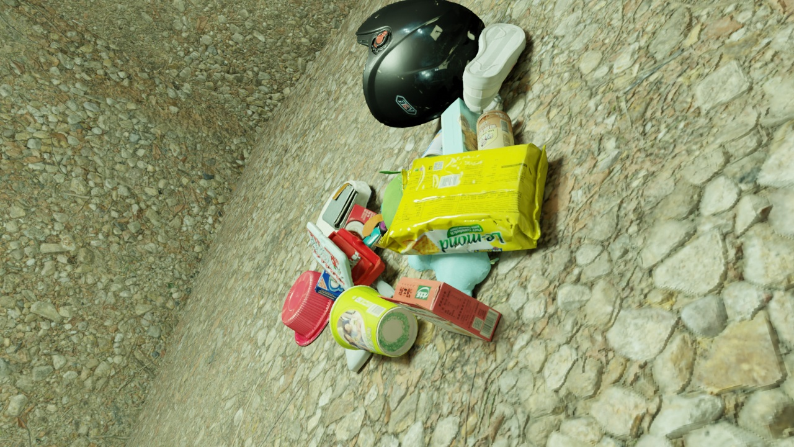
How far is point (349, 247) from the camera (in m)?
1.21
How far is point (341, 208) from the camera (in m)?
1.27
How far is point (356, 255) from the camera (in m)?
1.15
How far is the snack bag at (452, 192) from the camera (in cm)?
82.4
